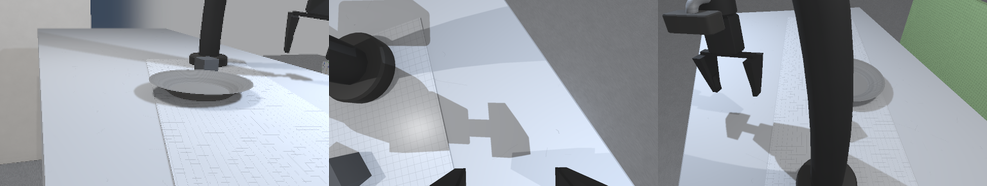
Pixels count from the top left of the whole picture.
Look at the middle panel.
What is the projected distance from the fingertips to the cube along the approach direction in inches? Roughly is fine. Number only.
2
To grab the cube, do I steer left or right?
left
